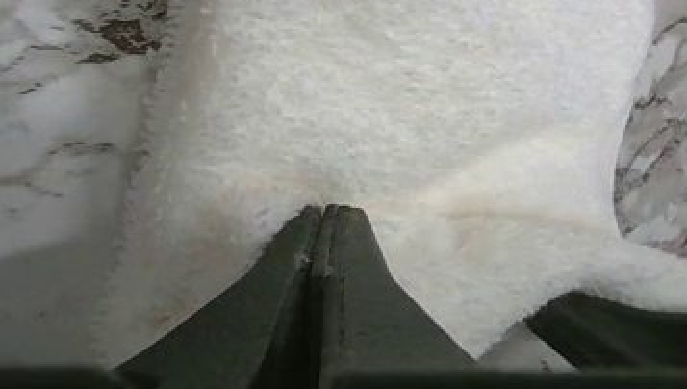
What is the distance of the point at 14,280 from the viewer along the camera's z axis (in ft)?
0.402

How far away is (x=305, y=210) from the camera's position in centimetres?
14.2

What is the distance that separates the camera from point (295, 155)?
0.143 meters

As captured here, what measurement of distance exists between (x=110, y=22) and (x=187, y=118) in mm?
19

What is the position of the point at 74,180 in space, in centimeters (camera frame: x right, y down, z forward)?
(-4.0, -0.2, 12.6)

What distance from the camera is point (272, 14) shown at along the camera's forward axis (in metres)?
0.133

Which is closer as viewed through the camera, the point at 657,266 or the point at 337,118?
the point at 337,118

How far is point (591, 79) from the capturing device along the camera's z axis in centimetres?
20.3

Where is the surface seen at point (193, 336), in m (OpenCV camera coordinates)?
(-0.016, 0.015, 0.090)

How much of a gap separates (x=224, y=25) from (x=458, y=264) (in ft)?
0.245

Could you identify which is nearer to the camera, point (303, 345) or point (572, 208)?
point (303, 345)

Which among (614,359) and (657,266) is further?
(657,266)

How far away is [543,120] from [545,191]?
0.017m

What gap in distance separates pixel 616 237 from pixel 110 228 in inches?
4.91

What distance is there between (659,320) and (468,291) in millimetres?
51

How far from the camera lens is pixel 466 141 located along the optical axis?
0.172m

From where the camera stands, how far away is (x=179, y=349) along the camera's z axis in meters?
0.085

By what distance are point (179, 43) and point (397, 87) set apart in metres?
0.043

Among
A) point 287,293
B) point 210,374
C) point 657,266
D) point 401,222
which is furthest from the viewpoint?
point 657,266

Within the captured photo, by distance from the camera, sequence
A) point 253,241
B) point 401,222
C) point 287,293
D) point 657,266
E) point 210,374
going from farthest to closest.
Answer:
point 657,266, point 401,222, point 253,241, point 287,293, point 210,374

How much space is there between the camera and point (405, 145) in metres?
0.159

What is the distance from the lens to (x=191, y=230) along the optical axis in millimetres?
136

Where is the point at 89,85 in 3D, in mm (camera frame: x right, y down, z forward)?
(-38, -16, 124)
